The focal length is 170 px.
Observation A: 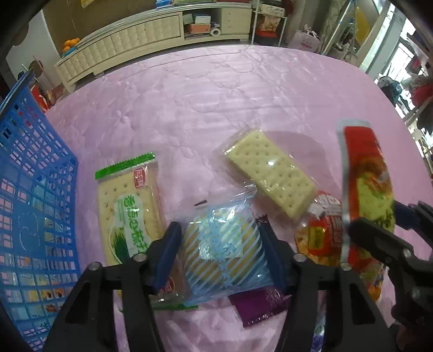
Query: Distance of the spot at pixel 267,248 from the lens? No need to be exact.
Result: 9 cm
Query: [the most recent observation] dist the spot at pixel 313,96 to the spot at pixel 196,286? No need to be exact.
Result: 23 cm
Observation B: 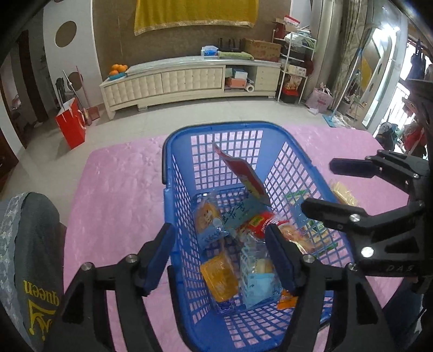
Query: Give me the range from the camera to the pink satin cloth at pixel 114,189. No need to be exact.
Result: 29 cm
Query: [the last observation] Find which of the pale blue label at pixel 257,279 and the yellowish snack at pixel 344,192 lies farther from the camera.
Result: The yellowish snack
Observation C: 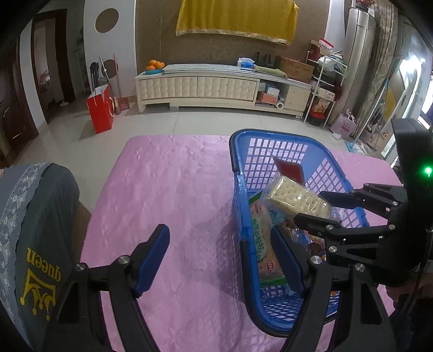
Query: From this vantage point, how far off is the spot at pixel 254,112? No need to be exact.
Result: 152 cm
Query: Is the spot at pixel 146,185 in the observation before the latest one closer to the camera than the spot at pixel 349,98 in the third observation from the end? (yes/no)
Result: No
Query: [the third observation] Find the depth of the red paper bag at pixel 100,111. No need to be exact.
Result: 101 cm
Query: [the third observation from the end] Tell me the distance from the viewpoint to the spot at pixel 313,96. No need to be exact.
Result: 16 cm
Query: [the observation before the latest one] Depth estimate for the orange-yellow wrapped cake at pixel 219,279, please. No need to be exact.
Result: 17 cm
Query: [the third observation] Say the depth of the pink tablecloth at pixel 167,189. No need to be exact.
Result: 31 cm
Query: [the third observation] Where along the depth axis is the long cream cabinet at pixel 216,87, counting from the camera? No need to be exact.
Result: 129 cm
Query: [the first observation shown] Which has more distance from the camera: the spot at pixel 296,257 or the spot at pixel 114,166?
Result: The spot at pixel 114,166
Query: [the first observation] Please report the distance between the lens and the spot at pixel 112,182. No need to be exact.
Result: 10 cm
